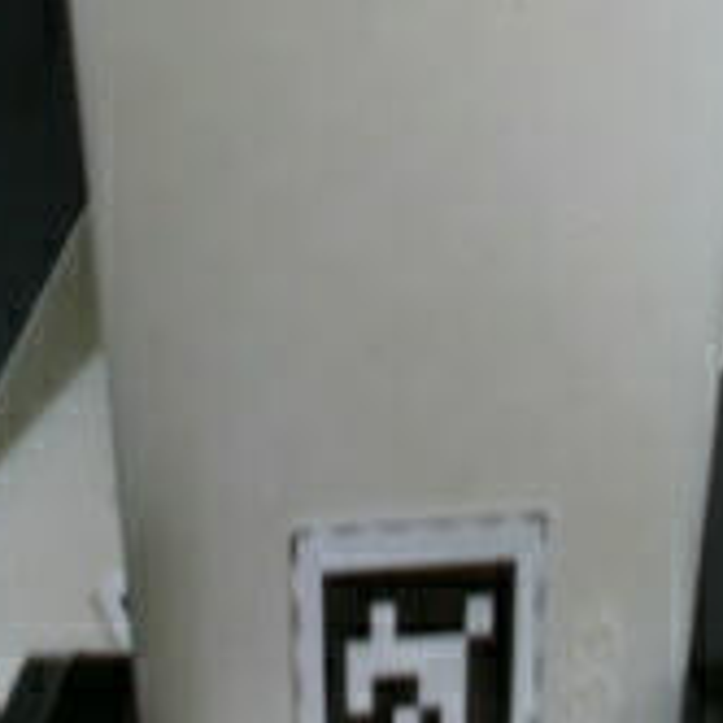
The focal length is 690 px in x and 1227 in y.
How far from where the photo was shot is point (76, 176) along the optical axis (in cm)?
21.9

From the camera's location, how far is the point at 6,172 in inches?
8.52

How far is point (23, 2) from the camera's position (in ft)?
0.680

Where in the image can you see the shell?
(372, 233)

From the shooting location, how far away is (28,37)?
0.209 m

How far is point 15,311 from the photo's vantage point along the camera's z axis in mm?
225

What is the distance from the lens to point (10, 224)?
220 mm
